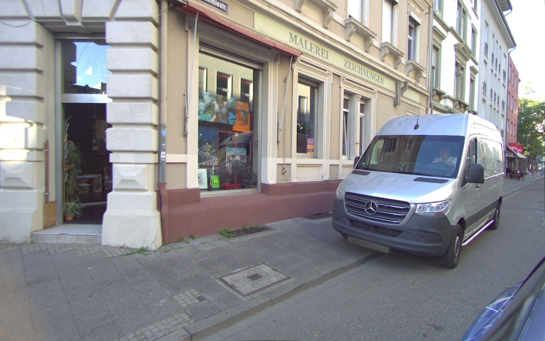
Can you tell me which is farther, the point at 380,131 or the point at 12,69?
the point at 380,131

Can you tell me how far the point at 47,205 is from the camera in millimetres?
4735

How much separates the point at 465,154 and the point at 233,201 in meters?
4.21

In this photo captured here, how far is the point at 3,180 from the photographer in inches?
182

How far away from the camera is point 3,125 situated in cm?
461

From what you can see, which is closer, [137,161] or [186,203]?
[137,161]

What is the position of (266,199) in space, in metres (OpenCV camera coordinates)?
(-0.06, 0.69, 6.37)

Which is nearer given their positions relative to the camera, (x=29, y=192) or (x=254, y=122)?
(x=29, y=192)

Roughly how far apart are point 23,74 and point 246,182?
4.50m

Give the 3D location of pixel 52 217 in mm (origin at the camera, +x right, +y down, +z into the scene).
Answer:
(-3732, 836, 4854)

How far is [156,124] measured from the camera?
4728 millimetres

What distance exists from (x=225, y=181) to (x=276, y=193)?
3.96ft

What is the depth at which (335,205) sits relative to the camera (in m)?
5.07

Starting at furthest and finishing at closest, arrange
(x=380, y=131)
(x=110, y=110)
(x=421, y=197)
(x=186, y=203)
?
1. (x=380, y=131)
2. (x=186, y=203)
3. (x=110, y=110)
4. (x=421, y=197)

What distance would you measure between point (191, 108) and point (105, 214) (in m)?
2.22

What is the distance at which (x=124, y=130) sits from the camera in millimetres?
4548

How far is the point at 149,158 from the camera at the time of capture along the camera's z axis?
4578 millimetres

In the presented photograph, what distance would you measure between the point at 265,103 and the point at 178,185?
279 cm

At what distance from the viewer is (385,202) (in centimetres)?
426

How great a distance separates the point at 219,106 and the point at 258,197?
2.15m

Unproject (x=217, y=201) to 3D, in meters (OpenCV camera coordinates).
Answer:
(-1.00, 0.65, 5.51)

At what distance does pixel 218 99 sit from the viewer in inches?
247

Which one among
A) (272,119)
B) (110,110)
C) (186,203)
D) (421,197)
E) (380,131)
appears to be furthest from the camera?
(272,119)
